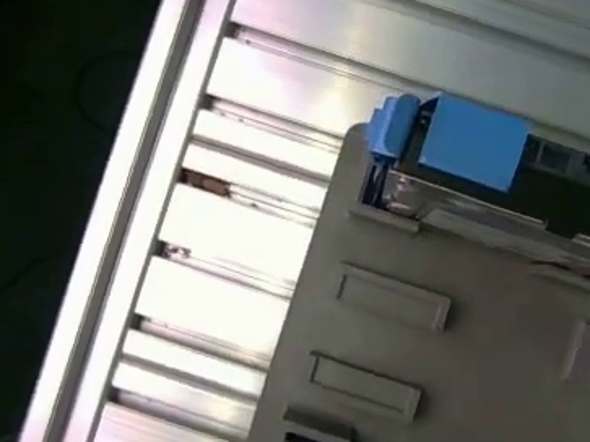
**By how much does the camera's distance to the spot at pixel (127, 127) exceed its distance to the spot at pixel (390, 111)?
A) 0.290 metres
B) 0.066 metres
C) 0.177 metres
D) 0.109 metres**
C) 0.177 metres

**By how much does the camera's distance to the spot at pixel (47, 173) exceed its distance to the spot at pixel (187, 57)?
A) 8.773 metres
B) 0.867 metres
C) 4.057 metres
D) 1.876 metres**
B) 0.867 metres

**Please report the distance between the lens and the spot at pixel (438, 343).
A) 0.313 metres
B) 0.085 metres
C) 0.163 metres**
A) 0.313 metres

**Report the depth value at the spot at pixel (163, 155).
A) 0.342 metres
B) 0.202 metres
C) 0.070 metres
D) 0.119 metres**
A) 0.342 metres

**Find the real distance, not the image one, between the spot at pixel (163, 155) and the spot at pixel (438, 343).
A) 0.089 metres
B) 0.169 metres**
B) 0.169 metres

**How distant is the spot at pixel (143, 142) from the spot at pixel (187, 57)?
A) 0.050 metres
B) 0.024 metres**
A) 0.050 metres

